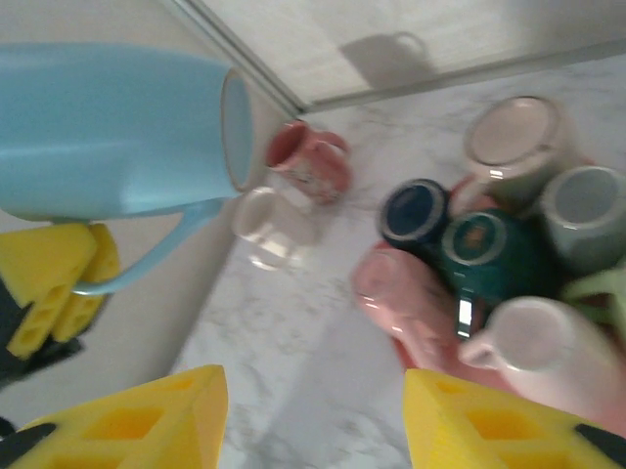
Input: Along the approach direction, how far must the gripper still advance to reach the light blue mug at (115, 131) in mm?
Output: 76 mm
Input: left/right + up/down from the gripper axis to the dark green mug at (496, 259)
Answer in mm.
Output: right: 137 mm, down: 65 mm
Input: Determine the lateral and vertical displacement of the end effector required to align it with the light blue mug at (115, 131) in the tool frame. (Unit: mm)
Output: left: 75 mm, up: 48 mm
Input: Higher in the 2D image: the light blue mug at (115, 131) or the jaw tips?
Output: the light blue mug at (115, 131)
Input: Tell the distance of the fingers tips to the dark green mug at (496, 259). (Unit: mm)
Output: 244 mm
